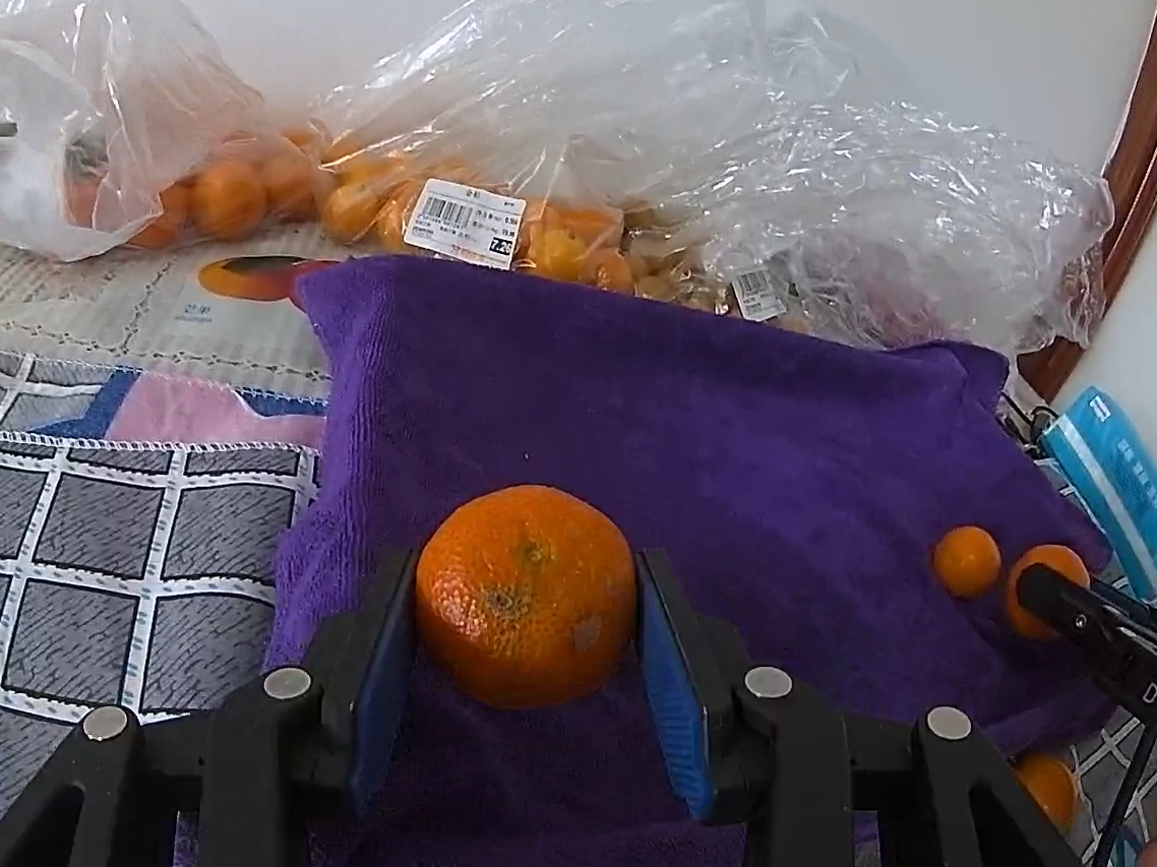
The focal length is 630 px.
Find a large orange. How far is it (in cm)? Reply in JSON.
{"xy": [527, 586], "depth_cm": 9.6}
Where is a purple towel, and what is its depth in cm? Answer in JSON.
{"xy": [798, 477], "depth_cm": 24.8}
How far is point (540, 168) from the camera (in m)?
0.293
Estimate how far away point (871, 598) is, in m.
0.202
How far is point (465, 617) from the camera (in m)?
0.095
